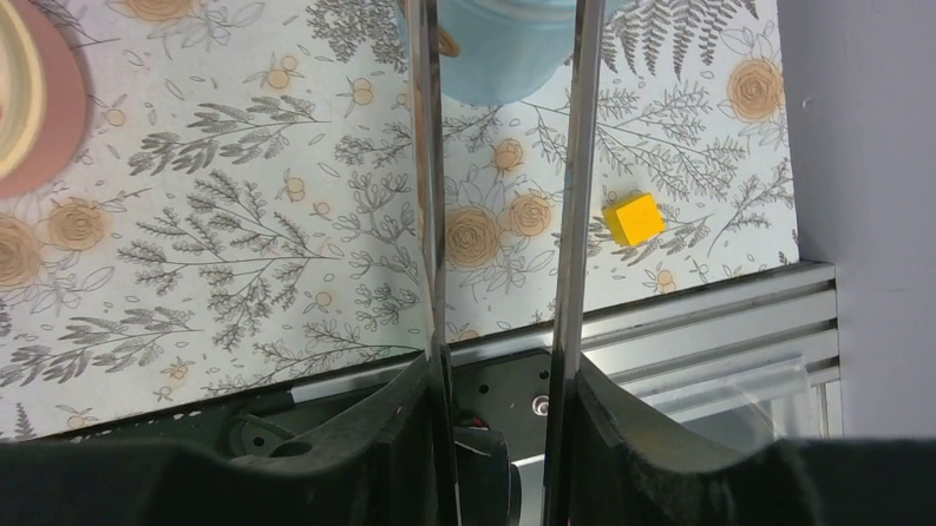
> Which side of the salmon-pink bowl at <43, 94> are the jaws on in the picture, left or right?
right
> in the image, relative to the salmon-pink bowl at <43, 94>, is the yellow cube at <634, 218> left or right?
right
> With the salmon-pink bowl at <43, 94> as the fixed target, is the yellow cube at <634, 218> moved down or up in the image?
up
